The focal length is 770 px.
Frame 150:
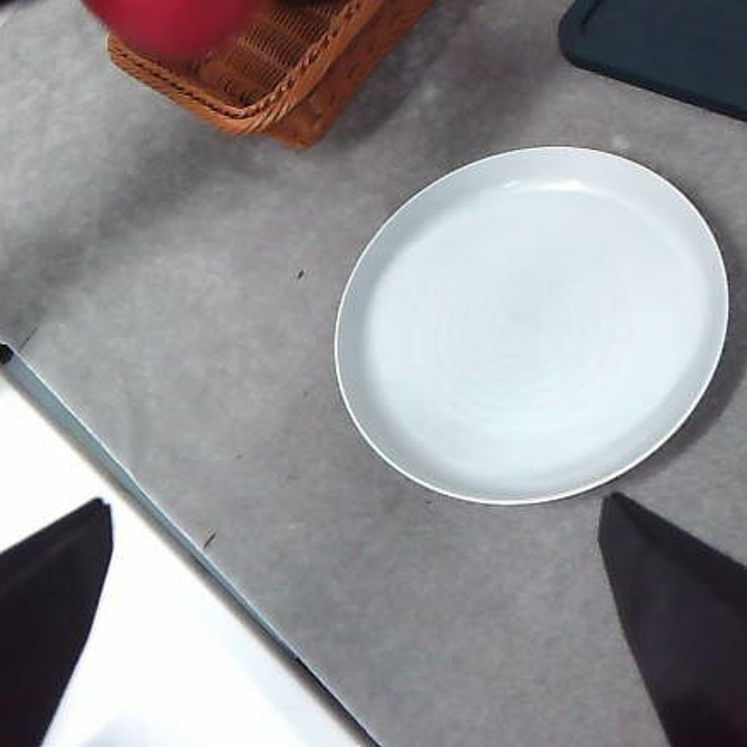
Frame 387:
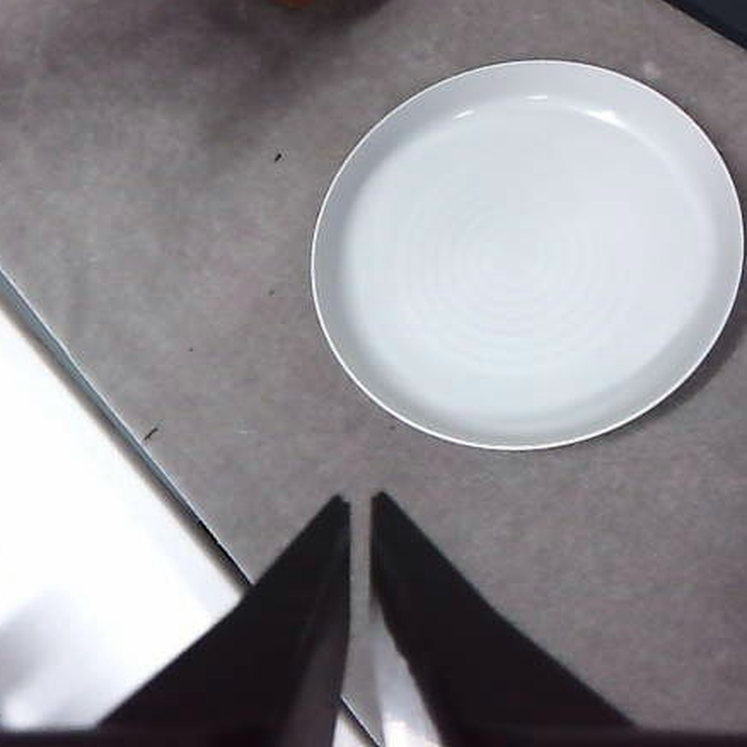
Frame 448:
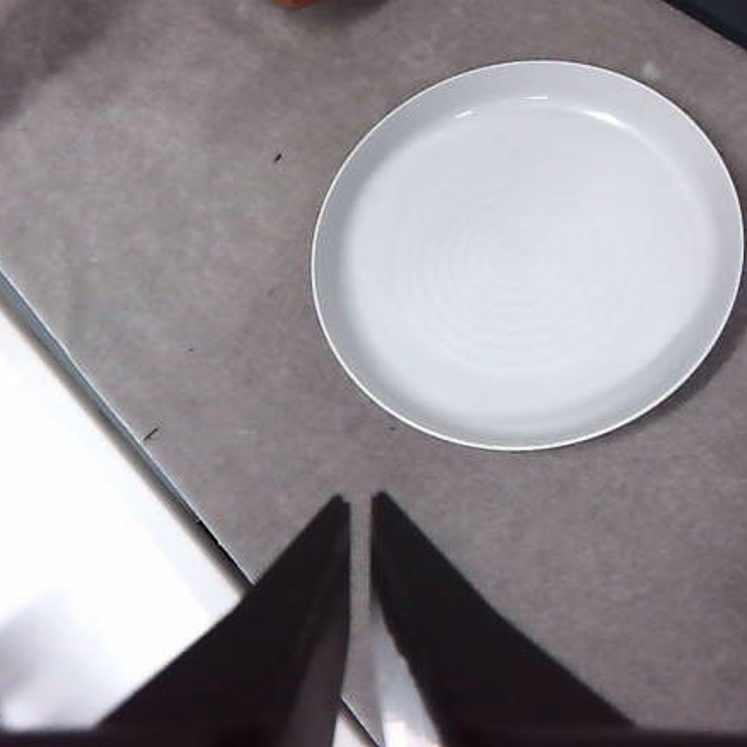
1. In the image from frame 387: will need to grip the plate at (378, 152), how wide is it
186 millimeters
